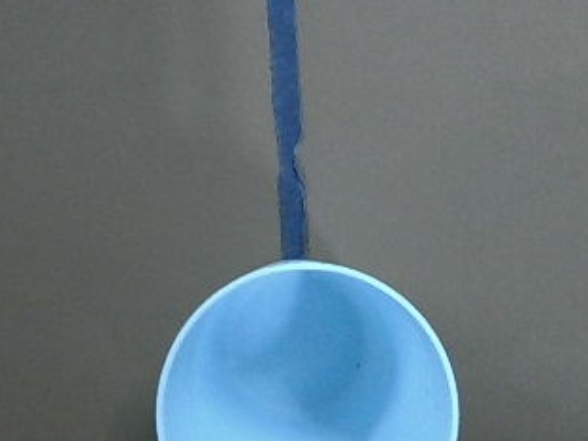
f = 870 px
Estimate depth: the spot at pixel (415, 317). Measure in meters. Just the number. 0.222
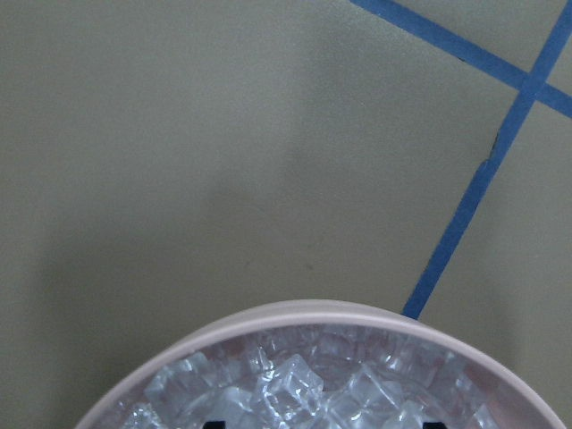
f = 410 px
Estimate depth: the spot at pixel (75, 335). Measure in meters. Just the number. 0.227
